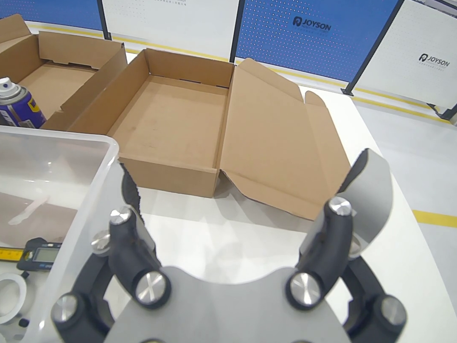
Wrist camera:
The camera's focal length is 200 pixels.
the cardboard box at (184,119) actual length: 482 mm
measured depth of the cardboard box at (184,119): 416 mm
